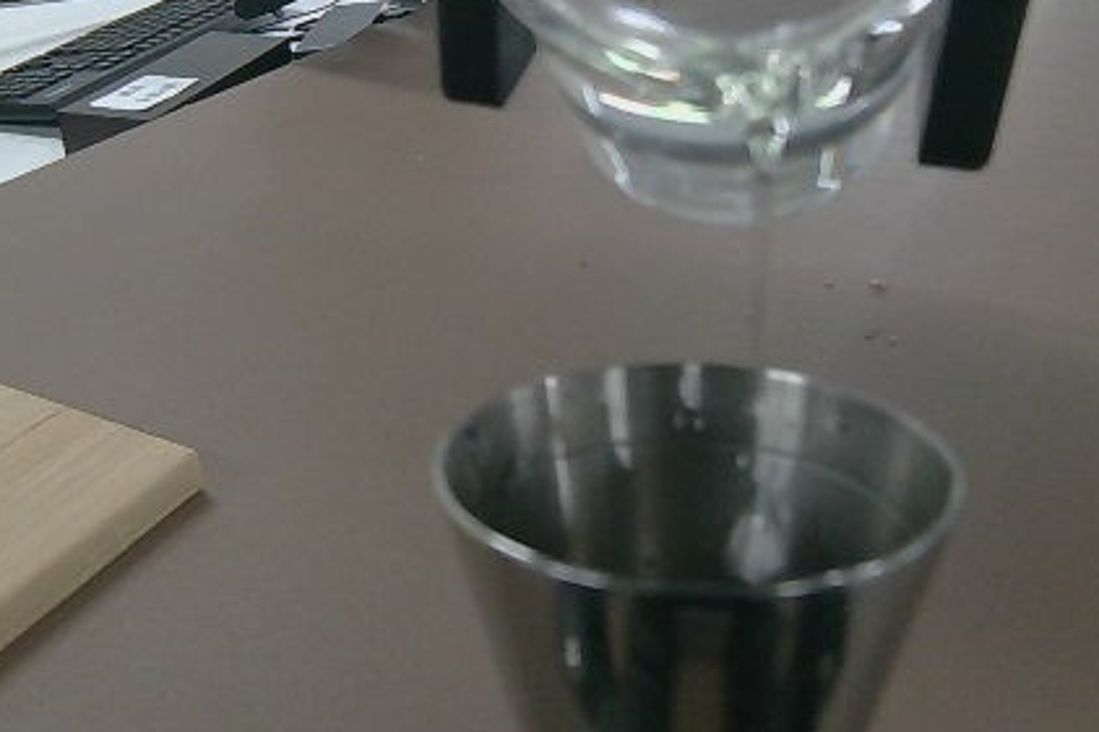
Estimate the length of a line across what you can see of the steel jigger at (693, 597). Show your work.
True size ~ 3.7 cm
Endpoints: (475, 597), (923, 597)
Size in pixels = 923 - 475 = 448 px
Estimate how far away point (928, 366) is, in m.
0.515
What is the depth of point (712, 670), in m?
0.092
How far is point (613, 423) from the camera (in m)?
0.124
